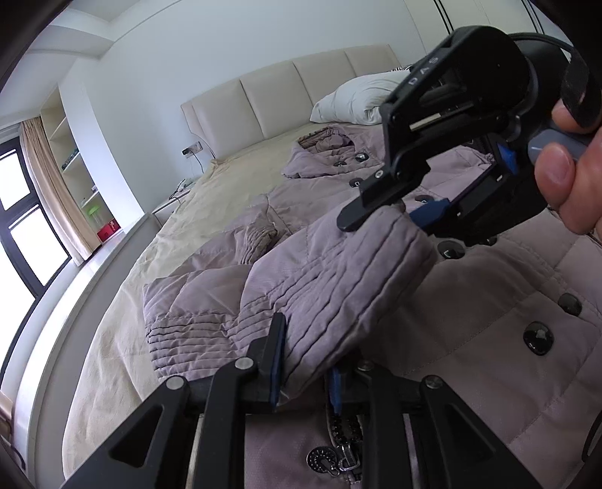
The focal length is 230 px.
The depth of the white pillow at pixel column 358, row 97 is 0.855m.
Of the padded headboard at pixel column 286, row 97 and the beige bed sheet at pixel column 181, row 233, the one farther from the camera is the padded headboard.
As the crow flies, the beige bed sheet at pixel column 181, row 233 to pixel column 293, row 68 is 1.644m.
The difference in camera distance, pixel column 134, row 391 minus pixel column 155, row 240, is -0.408m.
